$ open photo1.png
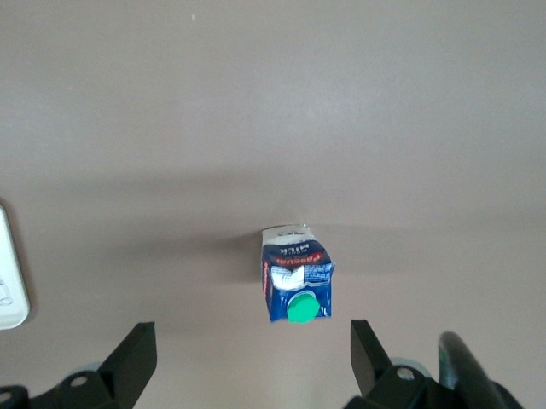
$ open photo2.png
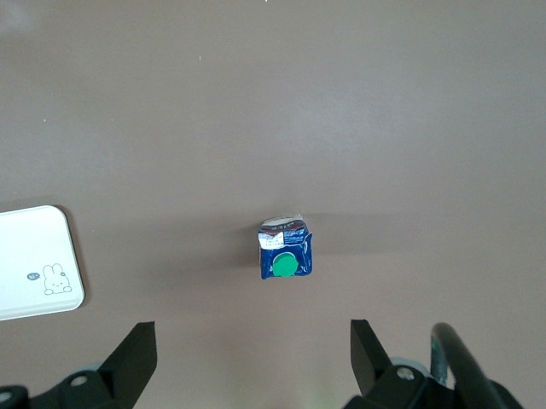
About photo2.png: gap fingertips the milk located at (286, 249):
0.274 m
